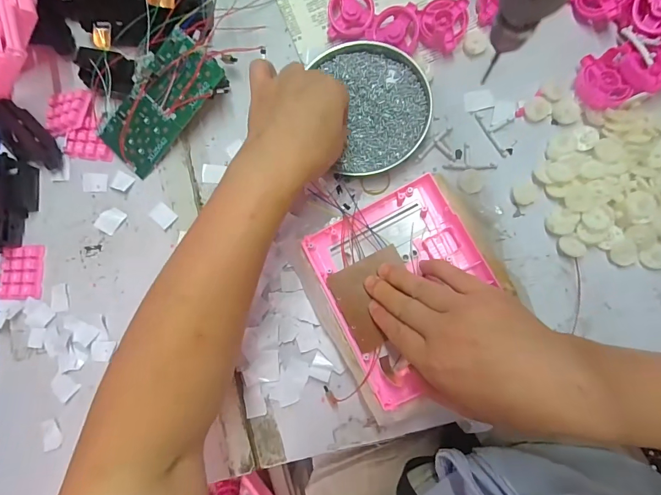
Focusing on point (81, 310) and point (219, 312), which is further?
point (81, 310)

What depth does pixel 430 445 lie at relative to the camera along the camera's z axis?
40.8 cm

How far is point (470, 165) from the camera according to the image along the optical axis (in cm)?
37.4

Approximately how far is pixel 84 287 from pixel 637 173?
55.5 cm

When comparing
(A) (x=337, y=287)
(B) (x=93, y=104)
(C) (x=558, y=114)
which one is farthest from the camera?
(B) (x=93, y=104)

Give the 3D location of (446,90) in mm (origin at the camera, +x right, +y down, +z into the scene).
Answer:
(120, -162, 389)

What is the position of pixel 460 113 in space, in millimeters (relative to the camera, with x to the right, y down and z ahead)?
(132, -136, 381)

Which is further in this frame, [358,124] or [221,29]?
[221,29]

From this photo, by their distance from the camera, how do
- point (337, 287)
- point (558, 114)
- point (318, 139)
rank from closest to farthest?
point (318, 139) → point (337, 287) → point (558, 114)

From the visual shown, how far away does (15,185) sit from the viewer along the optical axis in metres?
0.406

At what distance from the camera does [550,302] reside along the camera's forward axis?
349mm

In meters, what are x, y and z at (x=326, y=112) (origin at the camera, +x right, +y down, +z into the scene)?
(-0.003, -0.104, 0.288)

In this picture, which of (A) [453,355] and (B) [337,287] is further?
(B) [337,287]

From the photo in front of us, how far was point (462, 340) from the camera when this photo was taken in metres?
0.243

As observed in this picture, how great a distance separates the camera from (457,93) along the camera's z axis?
1.267 ft

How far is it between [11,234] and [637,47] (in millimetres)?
649

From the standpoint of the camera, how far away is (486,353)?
0.773ft

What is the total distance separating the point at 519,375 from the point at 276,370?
220 mm

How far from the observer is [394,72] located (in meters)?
0.376

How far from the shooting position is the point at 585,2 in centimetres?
36.7

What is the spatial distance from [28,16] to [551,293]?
0.566 m

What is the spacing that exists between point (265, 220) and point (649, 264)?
341 mm

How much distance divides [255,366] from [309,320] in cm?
6.9
